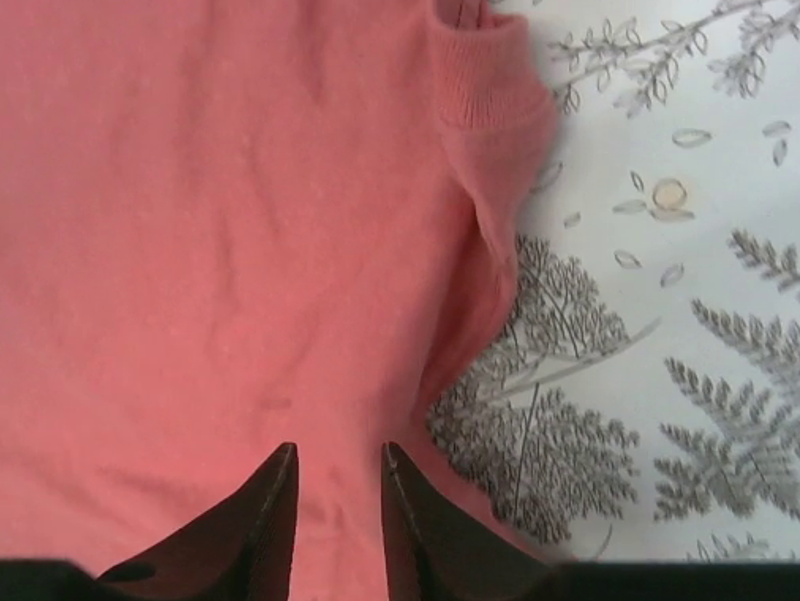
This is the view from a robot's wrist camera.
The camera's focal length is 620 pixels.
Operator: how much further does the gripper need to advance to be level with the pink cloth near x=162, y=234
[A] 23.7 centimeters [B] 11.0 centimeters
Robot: [B]
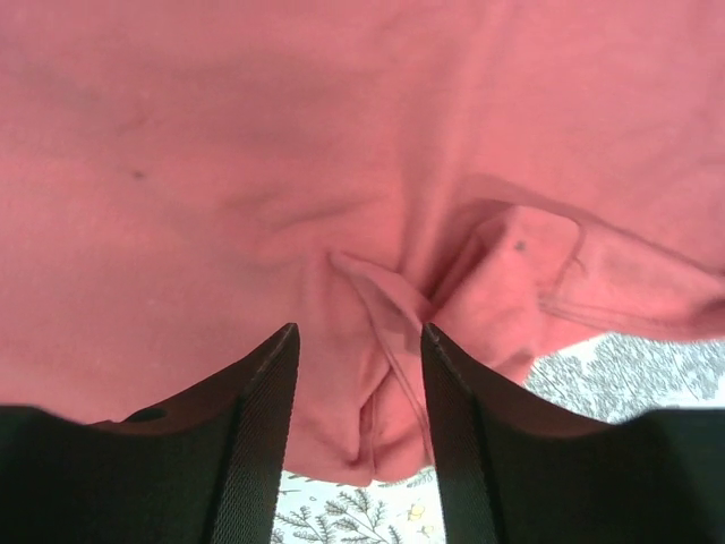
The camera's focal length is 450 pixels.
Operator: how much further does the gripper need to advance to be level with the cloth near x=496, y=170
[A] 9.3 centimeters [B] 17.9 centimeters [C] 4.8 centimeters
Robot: [A]
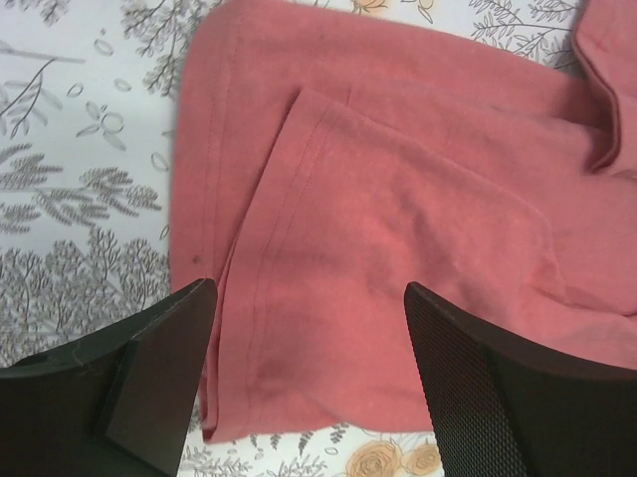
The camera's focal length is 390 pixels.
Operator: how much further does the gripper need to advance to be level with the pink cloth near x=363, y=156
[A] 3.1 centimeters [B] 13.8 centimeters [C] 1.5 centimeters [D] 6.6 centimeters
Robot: [D]
